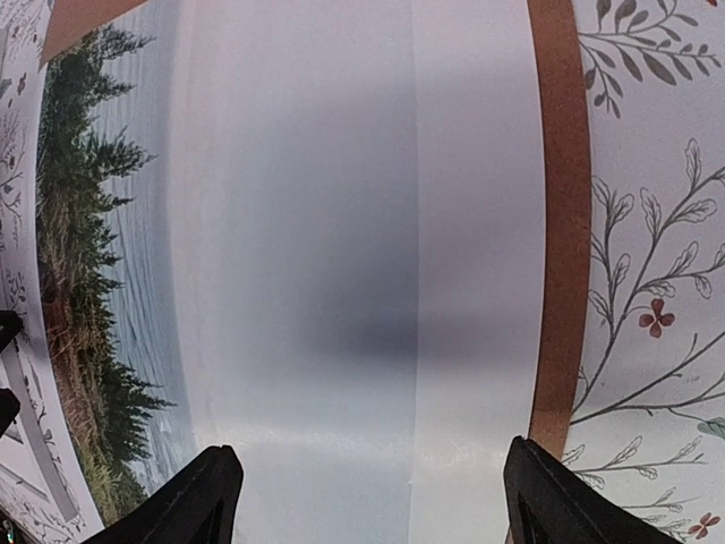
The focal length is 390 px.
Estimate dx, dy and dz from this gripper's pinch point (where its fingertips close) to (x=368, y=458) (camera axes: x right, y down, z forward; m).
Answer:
(0.000, 0.015, 0.034)

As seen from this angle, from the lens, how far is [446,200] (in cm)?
11.1

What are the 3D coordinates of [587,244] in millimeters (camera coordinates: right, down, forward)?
(65, -8, 100)

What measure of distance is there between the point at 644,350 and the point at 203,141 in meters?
0.171

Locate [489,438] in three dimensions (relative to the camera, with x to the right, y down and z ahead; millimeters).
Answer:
(41, 55, 114)

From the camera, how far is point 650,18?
84 millimetres

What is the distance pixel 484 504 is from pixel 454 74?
14.5 centimetres

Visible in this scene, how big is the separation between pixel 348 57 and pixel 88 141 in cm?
14.4

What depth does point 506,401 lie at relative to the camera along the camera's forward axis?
11.1cm

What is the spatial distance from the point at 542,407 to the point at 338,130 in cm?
11.0

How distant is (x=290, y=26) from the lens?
120 millimetres

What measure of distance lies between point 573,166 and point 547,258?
2.9 cm

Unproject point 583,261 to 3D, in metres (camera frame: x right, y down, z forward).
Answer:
(0.064, -0.003, 0.101)

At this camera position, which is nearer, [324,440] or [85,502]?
[324,440]

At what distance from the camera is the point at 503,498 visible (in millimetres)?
114

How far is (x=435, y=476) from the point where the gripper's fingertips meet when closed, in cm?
4.1

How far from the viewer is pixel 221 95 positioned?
0.427ft

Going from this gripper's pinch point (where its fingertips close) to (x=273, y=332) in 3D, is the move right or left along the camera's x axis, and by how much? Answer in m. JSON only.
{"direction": "left", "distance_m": 0.033}

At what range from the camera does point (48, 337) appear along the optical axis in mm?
185

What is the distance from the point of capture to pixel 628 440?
0.328ft

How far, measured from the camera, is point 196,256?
13.9 centimetres

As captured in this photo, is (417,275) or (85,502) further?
(85,502)

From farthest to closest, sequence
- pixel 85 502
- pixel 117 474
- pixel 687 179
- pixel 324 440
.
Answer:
1. pixel 85 502
2. pixel 117 474
3. pixel 324 440
4. pixel 687 179

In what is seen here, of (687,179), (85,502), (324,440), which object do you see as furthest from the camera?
(85,502)

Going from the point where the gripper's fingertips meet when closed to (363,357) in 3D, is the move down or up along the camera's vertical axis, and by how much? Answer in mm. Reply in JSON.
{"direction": "up", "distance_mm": 24}

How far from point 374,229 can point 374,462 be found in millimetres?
82

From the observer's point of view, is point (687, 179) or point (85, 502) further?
point (85, 502)
